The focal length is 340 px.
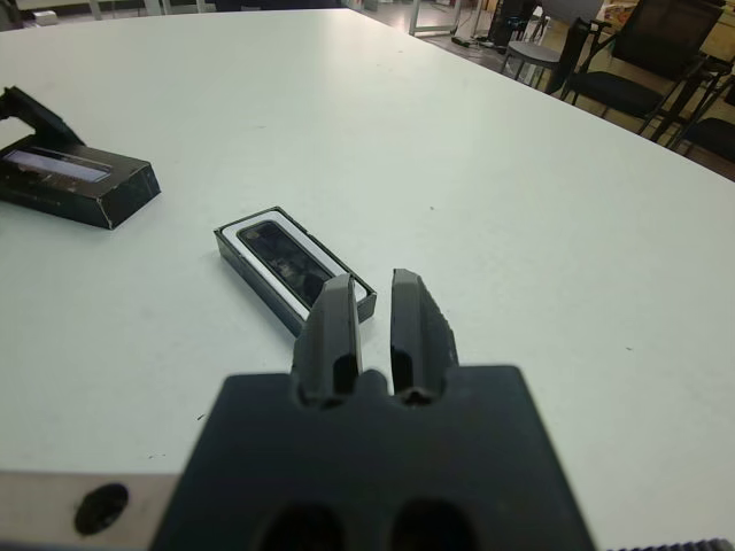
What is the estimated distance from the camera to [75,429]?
0.504ft

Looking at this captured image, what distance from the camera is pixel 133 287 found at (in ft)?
0.690

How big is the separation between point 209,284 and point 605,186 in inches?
16.04

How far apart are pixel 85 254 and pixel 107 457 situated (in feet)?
0.473

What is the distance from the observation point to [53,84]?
0.387 meters

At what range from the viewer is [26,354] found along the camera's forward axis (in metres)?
0.174

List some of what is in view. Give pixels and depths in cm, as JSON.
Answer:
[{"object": "table stand black chairs", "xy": [648, 59], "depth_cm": 185.7}]

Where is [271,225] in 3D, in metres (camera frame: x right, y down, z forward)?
(-0.074, -0.047, 0.232)

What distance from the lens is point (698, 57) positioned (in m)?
1.732

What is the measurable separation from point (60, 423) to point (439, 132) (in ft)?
1.398

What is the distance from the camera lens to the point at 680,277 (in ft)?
0.936

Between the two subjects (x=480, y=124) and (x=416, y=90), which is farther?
(x=416, y=90)

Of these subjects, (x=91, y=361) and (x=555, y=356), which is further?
(x=555, y=356)

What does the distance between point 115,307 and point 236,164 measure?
17.3cm

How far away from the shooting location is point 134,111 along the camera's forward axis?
0.358 metres

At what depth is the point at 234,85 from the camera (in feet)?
1.421

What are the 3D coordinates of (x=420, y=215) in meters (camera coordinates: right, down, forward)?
(0.036, -0.070, 0.298)

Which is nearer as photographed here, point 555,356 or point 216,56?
point 555,356
